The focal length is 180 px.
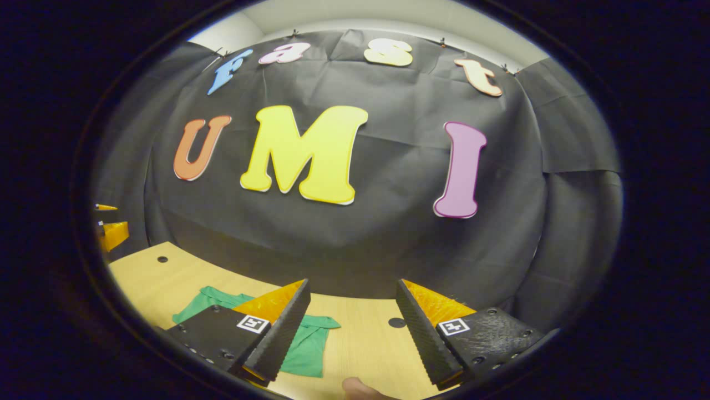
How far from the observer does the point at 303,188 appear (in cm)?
45.2

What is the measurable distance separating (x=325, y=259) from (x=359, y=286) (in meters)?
0.153

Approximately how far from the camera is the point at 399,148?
446mm

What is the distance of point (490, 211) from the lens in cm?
44.7

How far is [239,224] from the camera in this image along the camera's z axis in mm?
451

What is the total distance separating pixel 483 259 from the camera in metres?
0.457

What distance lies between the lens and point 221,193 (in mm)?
447

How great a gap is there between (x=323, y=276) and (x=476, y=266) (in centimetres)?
50.2

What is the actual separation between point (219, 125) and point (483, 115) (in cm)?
96.0

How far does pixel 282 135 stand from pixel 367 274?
0.527m

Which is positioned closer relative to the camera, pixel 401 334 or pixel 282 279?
pixel 401 334

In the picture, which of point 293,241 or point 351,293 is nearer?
point 293,241

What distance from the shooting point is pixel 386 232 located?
0.452 meters

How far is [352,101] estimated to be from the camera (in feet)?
1.490

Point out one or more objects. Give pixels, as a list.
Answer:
- shirt (308, 347)

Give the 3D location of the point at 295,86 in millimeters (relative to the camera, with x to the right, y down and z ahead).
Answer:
(-211, -465, 452)

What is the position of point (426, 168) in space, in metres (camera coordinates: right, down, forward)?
(0.183, -0.111, 0.435)

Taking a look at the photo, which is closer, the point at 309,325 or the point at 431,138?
the point at 309,325
